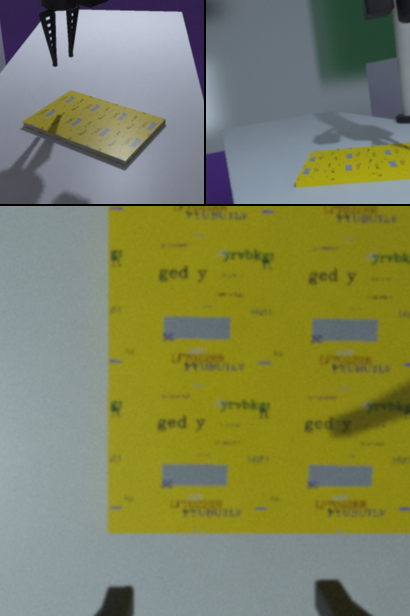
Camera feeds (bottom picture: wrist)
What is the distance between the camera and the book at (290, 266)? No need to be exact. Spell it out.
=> Two hundred twenty-three millimetres.
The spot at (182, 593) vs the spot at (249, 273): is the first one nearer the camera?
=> Nope.
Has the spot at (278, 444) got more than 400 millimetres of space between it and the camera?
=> Nope.
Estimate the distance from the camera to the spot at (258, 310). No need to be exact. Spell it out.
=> Two hundred twenty-six millimetres.
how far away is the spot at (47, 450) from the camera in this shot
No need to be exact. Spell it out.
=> Two hundred forty-four millimetres.
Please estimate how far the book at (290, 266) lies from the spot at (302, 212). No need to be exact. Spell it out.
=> Twenty-five millimetres.
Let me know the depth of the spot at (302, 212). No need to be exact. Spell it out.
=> Two hundred twenty millimetres.
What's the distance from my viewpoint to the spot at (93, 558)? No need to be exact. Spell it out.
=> Two hundred fifty-three millimetres.
